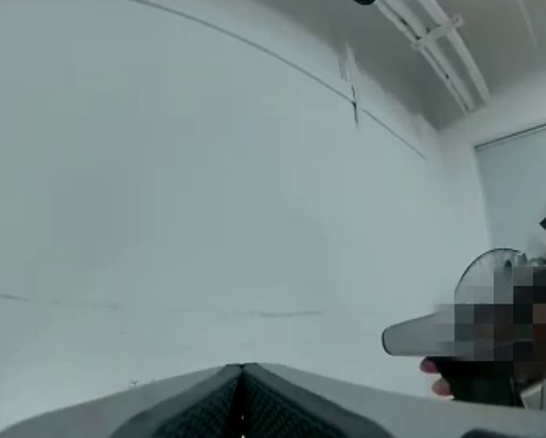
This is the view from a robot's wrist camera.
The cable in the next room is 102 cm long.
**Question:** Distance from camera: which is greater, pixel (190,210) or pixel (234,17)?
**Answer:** That's pixel (234,17).

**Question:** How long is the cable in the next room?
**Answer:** 102 cm

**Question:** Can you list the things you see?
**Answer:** I see pale walls, pipes near the ceiling, my dark gripper fingers, and a hand with a grey and black device that is partly pixelated.

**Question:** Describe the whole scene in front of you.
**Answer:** A large pale wall with a few dark lines and marks fills most of the view, and white pipes run near the ceiling at the upper right. On the right, fingertips show beside a grey and black device, part of which is hidden by pixelation. The dark textured tips of my gripper are at the bottom.

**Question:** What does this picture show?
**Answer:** It shows a pale, marked wall seen from a low angle, with pipes overhead and someone's hand by a partly pixelated device on the right.

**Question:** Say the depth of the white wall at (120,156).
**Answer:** Roughly 60.3 centimetres from the viewpoint.

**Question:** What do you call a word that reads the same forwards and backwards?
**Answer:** It is called a palindrome.

